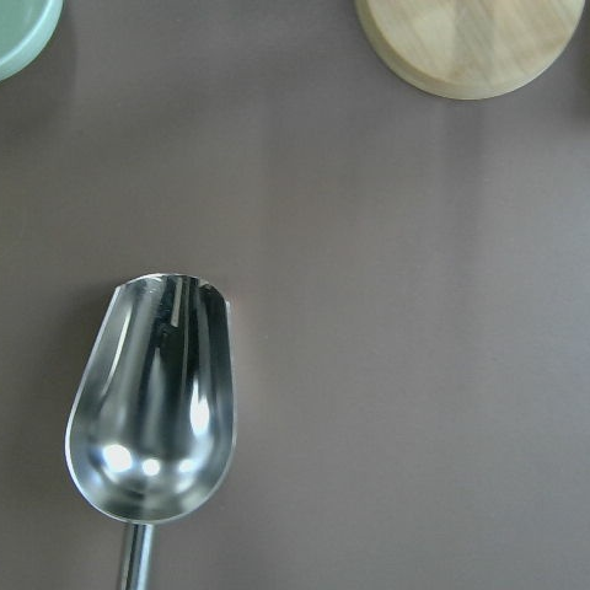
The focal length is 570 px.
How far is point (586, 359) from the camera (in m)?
0.37
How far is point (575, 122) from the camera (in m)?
0.36
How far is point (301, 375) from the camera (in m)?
0.36
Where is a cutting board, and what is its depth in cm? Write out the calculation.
Location: (454, 48)
Endpoints: (375, 49), (563, 49)
Size in the image = 563 - 375 = 188 px
True size: about 11.5 cm
Depth = focal length * true size / size in the image = 570 * 11.5 / 188 = 34.9 cm
